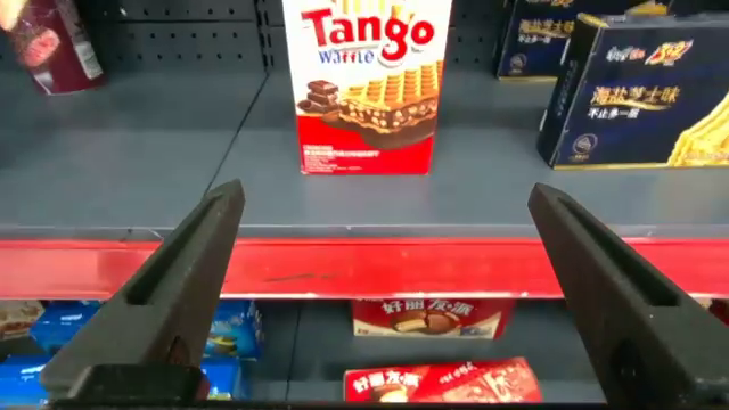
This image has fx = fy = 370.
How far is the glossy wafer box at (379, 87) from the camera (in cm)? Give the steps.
Real size: about 9.5 cm
Endpoints: (293, 87), (441, 87)
Size in the image = 441 - 293 = 148 px
Depth = focal length * real size / size in the image = 370 * 9.5 / 148 = 23.8 cm
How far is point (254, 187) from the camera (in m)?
0.268
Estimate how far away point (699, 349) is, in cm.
6.5
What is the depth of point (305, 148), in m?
0.266
